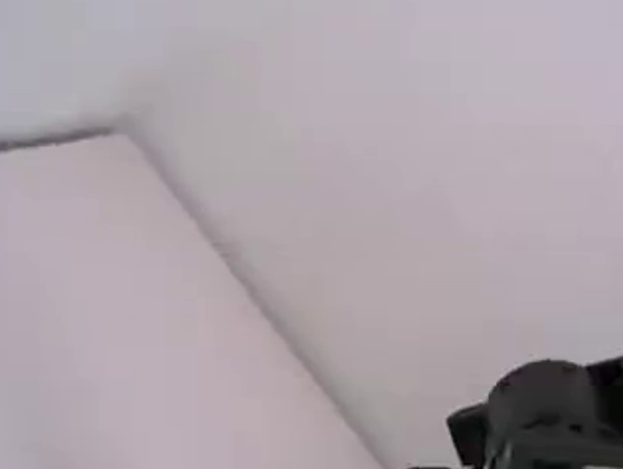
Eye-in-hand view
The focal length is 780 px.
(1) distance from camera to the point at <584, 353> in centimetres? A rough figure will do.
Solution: Roughly 91 centimeters.
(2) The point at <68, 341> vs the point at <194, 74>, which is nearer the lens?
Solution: Looks like the point at <68, 341>.
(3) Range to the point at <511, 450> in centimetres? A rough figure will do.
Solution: Depth: 19 centimeters.
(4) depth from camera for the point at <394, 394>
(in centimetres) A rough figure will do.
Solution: Maybe 98 centimeters.
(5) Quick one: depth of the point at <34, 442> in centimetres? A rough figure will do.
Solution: I'd say 56 centimeters.
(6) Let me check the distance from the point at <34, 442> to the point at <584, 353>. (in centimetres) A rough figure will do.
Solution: 64 centimeters or so.
